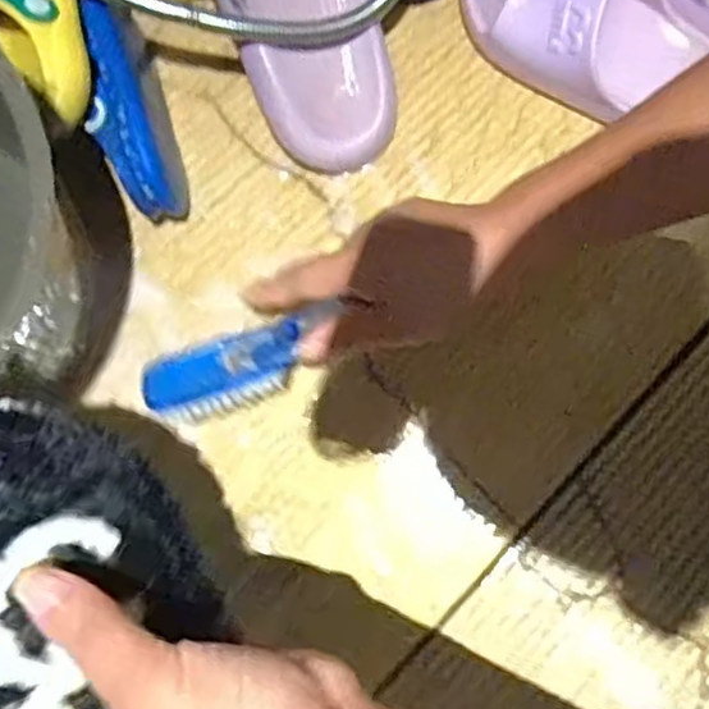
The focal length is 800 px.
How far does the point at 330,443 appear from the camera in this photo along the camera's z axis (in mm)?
539

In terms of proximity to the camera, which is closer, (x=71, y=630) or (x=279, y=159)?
(x=71, y=630)

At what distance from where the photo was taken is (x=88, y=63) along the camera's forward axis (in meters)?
0.490

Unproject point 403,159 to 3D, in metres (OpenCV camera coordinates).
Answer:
(0.036, -0.140, 0.562)

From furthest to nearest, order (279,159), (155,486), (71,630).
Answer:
(279,159) → (155,486) → (71,630)

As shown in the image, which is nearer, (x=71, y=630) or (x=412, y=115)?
(x=71, y=630)

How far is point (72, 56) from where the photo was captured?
0.481 metres

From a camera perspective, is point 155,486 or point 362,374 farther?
point 362,374

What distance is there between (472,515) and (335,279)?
18.5 centimetres

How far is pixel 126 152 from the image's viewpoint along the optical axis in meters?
0.503

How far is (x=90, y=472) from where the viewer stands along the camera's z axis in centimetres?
36.4

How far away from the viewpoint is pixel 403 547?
528 mm

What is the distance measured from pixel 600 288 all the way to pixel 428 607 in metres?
0.239

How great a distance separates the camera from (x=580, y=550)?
51.8cm

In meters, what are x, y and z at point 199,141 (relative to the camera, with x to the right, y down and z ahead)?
(-0.110, -0.153, 0.574)

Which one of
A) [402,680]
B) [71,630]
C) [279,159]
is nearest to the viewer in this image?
[71,630]

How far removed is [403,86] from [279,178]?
11.3cm

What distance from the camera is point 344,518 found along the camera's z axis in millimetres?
533

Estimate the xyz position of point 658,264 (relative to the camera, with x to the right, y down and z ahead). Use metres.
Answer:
(0.212, -0.063, 0.536)

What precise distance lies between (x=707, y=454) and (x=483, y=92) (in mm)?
296

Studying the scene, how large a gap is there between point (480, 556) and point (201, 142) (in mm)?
342

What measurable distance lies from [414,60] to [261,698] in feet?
1.466

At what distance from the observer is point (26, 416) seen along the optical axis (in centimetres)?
35.9
